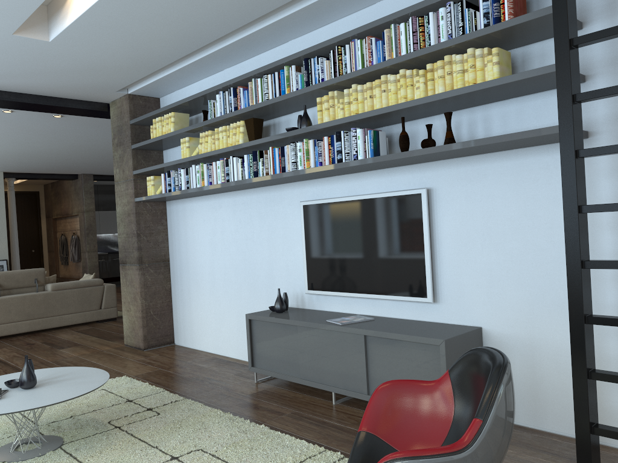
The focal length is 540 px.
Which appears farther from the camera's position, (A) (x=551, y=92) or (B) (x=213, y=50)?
(B) (x=213, y=50)

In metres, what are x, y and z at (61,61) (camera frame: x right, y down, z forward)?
(-2.29, -1.58, 4.94)

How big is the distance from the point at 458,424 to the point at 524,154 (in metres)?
1.84

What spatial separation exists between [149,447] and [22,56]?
11.8 feet

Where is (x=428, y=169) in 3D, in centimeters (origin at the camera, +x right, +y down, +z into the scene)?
(85, -44, 379)

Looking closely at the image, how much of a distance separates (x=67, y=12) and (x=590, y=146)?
3.82m

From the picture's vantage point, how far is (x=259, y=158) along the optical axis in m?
4.63

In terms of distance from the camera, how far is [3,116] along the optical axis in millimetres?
6928

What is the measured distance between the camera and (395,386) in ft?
7.71

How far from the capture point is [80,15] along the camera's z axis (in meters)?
3.96

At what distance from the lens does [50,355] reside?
247 inches

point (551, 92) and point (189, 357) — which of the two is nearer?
point (551, 92)

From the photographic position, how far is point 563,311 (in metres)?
3.16

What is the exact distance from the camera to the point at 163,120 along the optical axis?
5.74 meters

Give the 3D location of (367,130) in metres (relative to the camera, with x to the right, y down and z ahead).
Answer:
(0.41, -0.71, 3.76)

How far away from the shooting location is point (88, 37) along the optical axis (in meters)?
4.40

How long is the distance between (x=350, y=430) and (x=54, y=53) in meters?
4.03

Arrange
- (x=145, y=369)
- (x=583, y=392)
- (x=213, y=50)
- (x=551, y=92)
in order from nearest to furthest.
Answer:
(x=583, y=392)
(x=551, y=92)
(x=213, y=50)
(x=145, y=369)

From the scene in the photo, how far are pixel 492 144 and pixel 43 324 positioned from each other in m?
7.17

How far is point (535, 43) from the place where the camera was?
3205 mm

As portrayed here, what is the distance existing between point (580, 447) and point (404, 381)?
1022 mm

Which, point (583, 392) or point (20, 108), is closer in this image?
point (583, 392)

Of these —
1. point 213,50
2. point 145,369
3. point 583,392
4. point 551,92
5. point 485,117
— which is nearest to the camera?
point 583,392
